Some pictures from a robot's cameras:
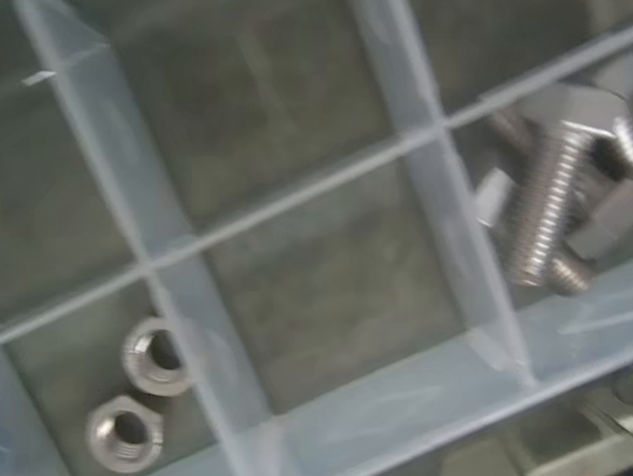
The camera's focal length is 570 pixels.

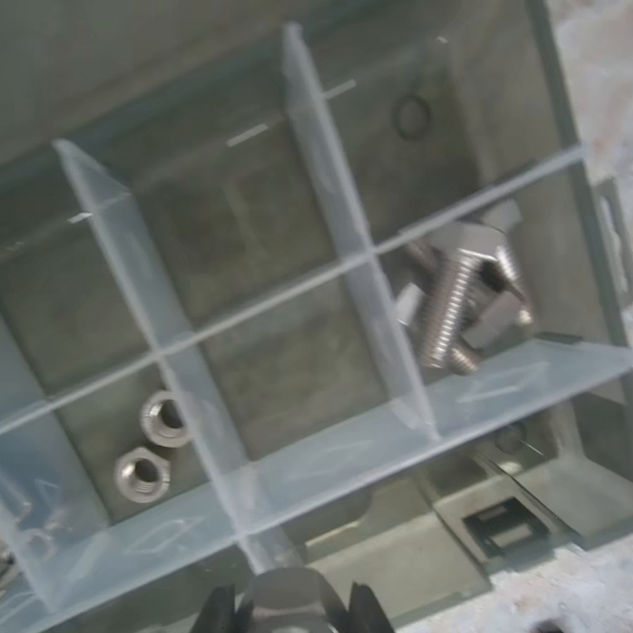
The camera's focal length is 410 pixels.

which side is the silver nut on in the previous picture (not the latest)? left
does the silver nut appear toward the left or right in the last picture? left
